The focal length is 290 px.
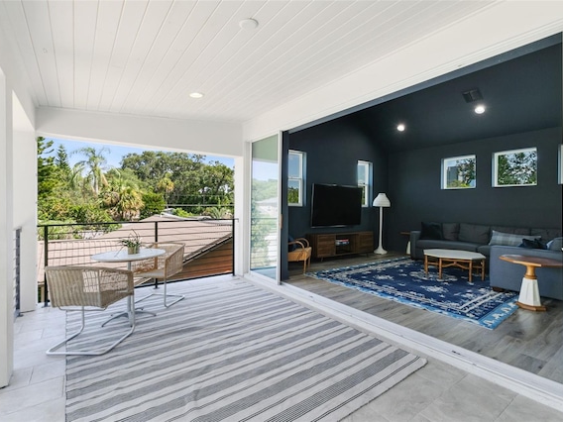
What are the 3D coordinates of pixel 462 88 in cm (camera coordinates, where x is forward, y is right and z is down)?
(531, 331, -224)

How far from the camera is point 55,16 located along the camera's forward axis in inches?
81.8

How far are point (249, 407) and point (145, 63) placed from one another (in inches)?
118

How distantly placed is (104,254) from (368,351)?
9.52ft

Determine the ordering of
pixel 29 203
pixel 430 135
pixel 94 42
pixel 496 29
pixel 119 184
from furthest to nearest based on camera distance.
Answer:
pixel 119 184
pixel 430 135
pixel 29 203
pixel 94 42
pixel 496 29

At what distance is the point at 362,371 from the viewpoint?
85.3 inches

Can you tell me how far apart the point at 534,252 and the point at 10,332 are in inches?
218

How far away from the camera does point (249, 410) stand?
177 centimetres

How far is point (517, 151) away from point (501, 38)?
17.3 ft

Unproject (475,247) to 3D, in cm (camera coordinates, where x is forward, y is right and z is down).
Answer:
(575, 384, 72)

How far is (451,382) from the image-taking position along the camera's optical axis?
2.02 metres

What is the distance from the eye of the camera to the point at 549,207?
5.49 metres

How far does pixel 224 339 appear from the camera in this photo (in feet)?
8.91

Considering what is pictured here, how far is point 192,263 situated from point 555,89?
8.47m

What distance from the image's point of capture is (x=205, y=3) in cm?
195

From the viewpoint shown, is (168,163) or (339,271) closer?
(339,271)

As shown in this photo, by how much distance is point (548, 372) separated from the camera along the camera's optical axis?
2095 mm

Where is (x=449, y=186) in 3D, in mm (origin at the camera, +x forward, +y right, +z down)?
(7059, 4082, -589)

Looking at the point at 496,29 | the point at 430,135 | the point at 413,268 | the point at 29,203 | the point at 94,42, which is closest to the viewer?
the point at 496,29

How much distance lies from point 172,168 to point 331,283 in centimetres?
922

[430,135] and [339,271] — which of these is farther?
[430,135]

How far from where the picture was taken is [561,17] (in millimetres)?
1745

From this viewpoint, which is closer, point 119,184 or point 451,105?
point 451,105
